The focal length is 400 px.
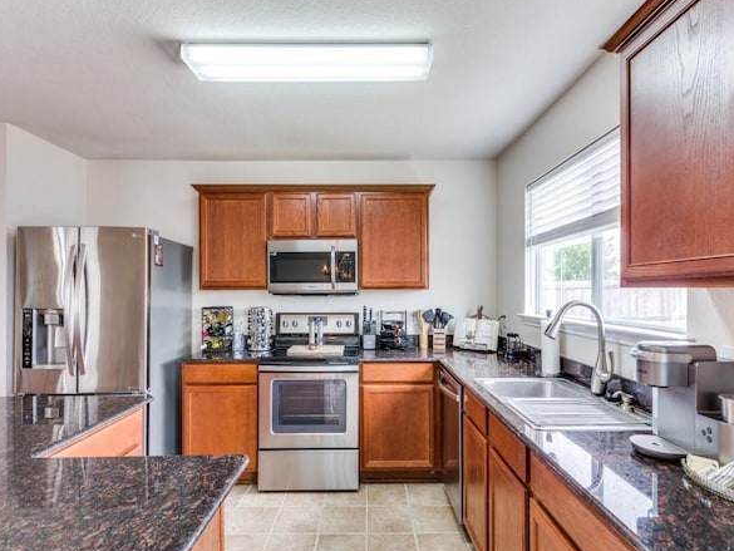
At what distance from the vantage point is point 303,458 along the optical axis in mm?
2740

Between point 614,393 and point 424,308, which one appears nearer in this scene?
point 614,393

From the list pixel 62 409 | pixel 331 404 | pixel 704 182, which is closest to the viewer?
pixel 704 182

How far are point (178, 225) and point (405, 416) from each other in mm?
2460

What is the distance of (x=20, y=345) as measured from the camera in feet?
8.28

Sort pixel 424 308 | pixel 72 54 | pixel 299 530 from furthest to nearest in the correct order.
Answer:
pixel 424 308 → pixel 299 530 → pixel 72 54

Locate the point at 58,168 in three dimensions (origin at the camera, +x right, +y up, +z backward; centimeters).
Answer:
(-242, 83, -320)

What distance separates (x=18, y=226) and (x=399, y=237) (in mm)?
2696

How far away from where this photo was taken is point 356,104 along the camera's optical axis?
2.41 metres

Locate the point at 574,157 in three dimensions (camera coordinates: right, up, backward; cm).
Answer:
(113, 64, -217)

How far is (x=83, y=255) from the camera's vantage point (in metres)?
2.56

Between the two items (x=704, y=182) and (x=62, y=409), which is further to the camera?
(x=62, y=409)

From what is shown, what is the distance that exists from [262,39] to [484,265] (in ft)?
8.07

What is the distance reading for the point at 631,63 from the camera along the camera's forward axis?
1.32m

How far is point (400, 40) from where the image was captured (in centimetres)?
180

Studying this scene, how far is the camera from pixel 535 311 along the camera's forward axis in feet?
9.21

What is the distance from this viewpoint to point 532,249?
284 cm

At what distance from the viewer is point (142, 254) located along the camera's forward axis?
2589mm

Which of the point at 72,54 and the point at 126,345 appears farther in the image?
the point at 126,345

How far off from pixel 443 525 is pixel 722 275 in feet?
6.70

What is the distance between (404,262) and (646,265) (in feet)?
6.83

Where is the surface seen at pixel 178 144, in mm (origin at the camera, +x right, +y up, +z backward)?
(-1450, 1003, -3132)

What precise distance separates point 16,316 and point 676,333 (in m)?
3.53
